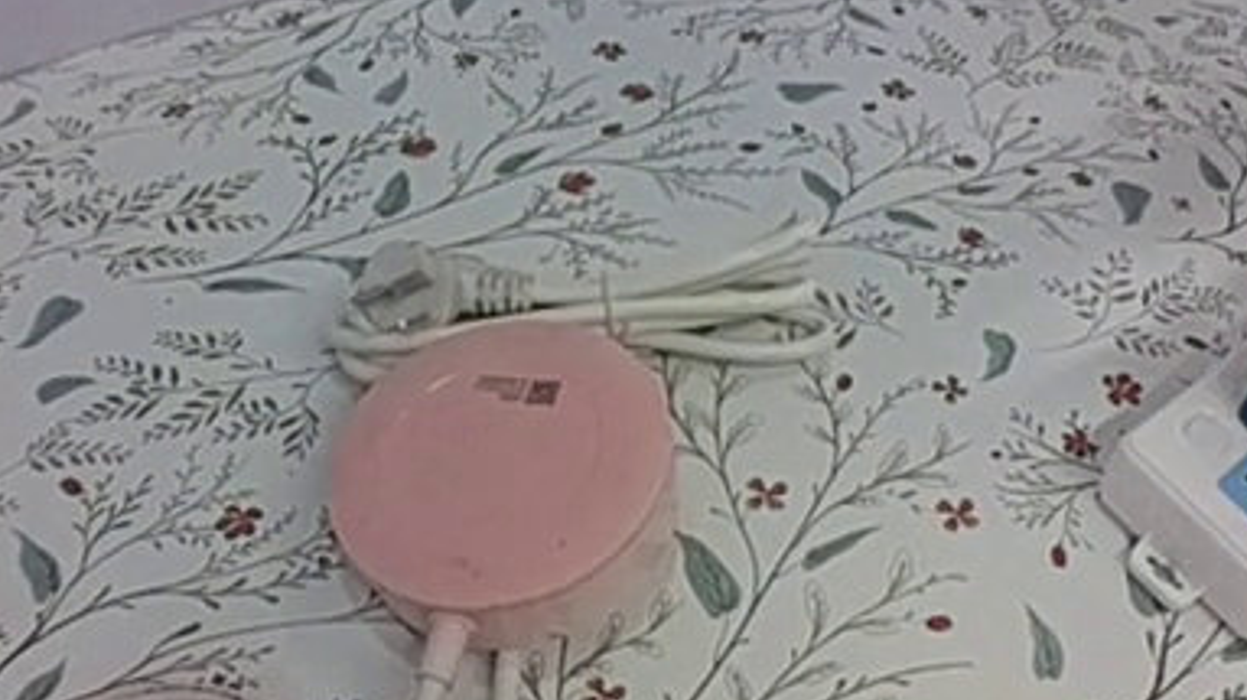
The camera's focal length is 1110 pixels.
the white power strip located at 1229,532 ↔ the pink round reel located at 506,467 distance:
8.5 inches
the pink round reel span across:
3.8 inches
